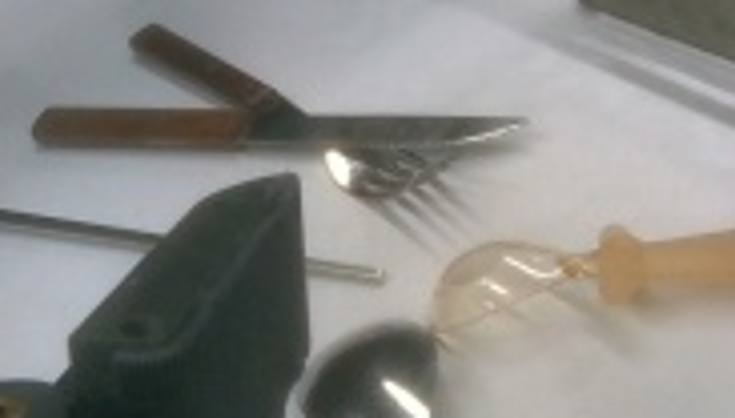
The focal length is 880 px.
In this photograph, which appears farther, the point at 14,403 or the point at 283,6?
the point at 283,6

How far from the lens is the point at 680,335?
0.213 m

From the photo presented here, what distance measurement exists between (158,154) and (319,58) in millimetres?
72

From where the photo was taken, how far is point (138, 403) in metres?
0.069

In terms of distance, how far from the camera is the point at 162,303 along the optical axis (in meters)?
0.075

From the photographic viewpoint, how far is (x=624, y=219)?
0.246 meters

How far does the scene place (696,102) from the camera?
0.270m

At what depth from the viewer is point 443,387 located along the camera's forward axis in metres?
0.227

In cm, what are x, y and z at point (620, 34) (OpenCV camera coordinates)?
(9.2, -6.4, 30.7)

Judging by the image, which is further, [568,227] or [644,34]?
[644,34]

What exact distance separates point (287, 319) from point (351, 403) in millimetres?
131

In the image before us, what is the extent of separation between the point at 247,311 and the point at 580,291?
6.56 inches

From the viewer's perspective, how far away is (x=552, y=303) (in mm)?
233

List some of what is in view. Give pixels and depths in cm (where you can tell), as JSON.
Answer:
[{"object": "clear plastic spoon", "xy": [688, 267]}, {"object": "knife", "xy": [271, 126], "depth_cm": 32.1}, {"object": "fork", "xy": [399, 174], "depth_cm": 28.8}]

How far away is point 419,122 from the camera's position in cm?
29.5

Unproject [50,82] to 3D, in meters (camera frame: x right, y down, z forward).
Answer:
(-0.138, -0.056, 0.408)

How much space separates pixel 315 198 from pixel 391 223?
0.033 meters

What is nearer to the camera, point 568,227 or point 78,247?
point 568,227
